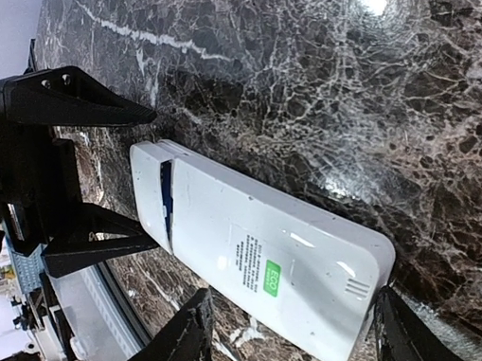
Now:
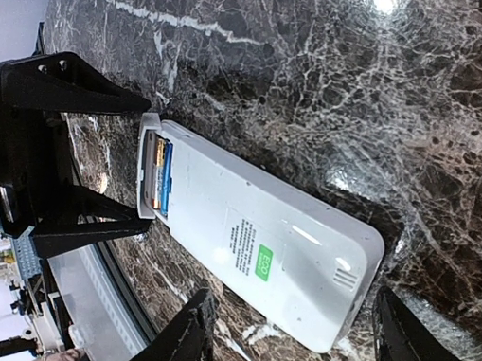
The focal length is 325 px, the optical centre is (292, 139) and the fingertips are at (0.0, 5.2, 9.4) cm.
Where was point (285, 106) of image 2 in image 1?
[254, 118]
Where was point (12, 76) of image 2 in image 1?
[16, 92]
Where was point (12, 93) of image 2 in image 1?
[17, 109]
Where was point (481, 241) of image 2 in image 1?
[442, 242]
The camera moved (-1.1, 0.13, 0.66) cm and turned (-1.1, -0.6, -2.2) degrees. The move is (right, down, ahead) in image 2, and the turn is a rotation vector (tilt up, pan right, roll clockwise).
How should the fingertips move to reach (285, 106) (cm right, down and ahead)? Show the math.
Match in image 1: (254, 118)
Lens distortion: small
Corrected for the turn = (254, 118) rotated by (1.1, 0.6, 2.2) degrees = (258, 110)
Parallax in x = 258 - 285 = -27 px
Pixels from centre = 258 - 292 = -34 px
Depth = (focal length * move right - pixels from centre * move ahead) / parallax = (325 * (-1.1) - (-34) * 0.66) / (-27) = (-357.5 - (-22.44)) / (-27) = -335.06 / (-27) = 12.4 cm
Right of the camera = (x - centre x) * depth / focal length = (285 - 292) * 12.4 / 325 = -0.3 cm
Down from the camera = (y - centre y) * depth / focal length = (106 - 139) * 12.4 / 325 = -1.3 cm
From the fingertips = (right, down, depth) - fingertips = (-0.3, -1.3, 12.4) - (0.0, 5.2, 9.4) = (-0.3, -6.5, 3.0) cm
Between the fingers? no
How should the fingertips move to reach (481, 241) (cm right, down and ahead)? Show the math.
Match in image 1: (442, 242)
Lens distortion: too large to triangulate
Depth by eye ≈ 8.5 cm
Right of the camera ≈ 5.8 cm
Down from the camera ≈ 3.1 cm
From the fingertips = (right, down, depth) - fingertips = (5.8, 3.1, 8.5) - (0.0, 5.2, 9.4) = (5.8, -2.1, -0.9) cm
Between the fingers? no
